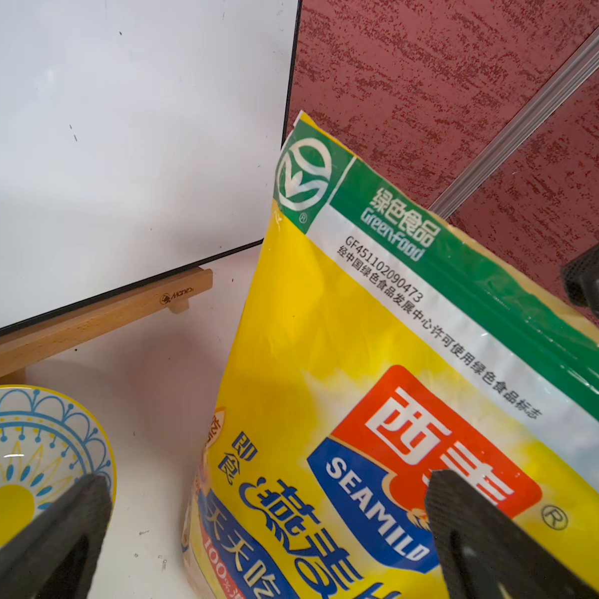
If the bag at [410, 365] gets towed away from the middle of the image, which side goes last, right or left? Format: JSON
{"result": "left"}
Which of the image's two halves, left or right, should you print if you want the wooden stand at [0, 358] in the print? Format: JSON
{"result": "left"}
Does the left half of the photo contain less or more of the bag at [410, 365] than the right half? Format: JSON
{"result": "less"}
